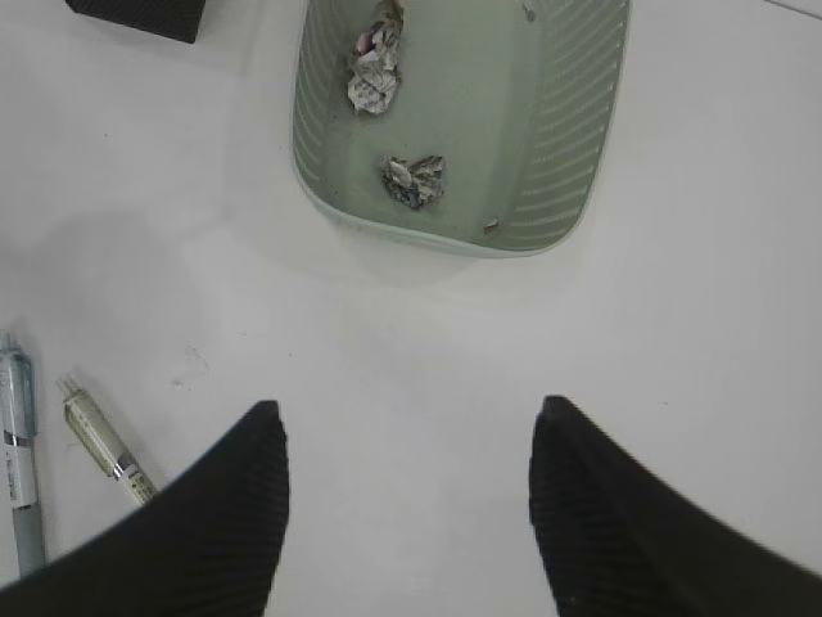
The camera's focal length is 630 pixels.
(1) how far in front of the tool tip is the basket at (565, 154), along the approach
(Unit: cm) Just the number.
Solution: 24.9
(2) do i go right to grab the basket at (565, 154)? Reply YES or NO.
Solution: YES
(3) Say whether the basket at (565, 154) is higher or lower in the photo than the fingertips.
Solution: higher
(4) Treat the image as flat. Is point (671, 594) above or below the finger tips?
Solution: below
